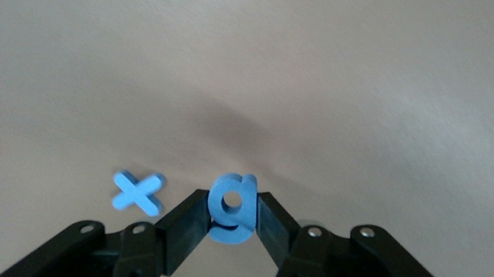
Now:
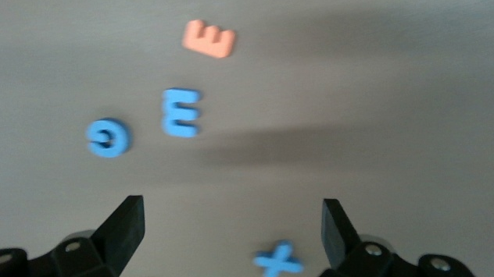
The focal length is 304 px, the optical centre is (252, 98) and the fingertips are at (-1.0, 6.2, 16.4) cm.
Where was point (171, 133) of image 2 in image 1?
out of view
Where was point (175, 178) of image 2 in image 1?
[91, 26]
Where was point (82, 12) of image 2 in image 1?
out of view
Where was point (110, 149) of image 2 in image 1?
out of view
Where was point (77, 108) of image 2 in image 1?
out of view
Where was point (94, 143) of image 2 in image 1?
out of view
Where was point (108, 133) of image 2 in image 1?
out of view
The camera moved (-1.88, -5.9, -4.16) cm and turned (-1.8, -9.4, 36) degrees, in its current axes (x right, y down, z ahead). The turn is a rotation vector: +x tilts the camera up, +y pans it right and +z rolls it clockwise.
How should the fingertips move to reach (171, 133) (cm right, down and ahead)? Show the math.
Match in image 1: out of view, so can't triangulate
Depth by eye ≈ 23.4 cm
Right of the camera = (x - centre x) · depth / focal length = (171 - 252) · 23.4 / 304 = -6.2 cm
Down from the camera = (y - centre y) · depth / focal length = (133 - 98) · 23.4 / 304 = 2.7 cm
Offset = (right, down, depth) - fingertips = (-6.2, 2.7, 23.4) - (-1.0, 6.2, 16.4) = (-5.2, -3.5, 7.0) cm
Is that point where the fingertips would close? no
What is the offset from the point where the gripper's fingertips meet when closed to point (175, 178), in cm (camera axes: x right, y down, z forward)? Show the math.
Match in image 1: (91, 26)
Lens distortion: small
Corrected for the turn = (91, 26) rotated by (1.8, 9.4, -36) degrees = (134, 109)
Shift in y = 109 - 178 = -69 px
Pixels from centre = 109 - 98 = 11 px
Depth = (focal length · move down - pixels from centre · move ahead) / shift = (304 · (-5.9) - 11 · (-4.16)) / (-69) = (-1793.6 - (-45.76)) / (-69) = -1747.84 / (-69) = 25.3 cm
Right of the camera = (x - centre x) · depth / focal length = (175 - 252) · 25.3 / 304 = -6.4 cm
Down from the camera = (y - centre y) · depth / focal length = (178 - 98) · 25.3 / 304 = 6.7 cm
Offset = (right, down, depth) - fingertips = (-6.4, 6.7, 25.3) - (-1.0, 6.2, 16.4) = (-5.4, 0.5, 8.9) cm
Is that point where the fingertips would close? no
